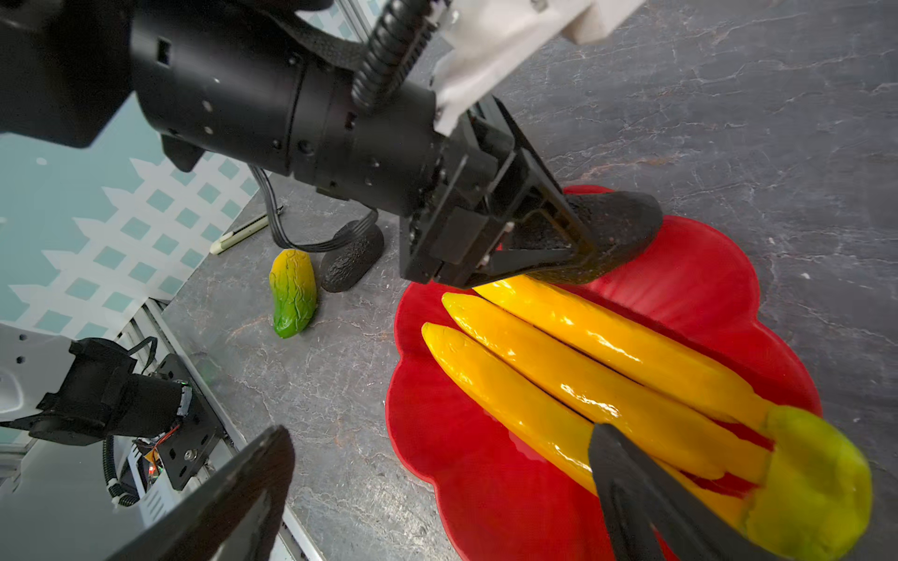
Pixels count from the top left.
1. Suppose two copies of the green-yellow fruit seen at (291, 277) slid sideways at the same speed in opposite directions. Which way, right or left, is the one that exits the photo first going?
left
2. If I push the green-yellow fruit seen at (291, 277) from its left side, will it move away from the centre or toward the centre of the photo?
toward the centre
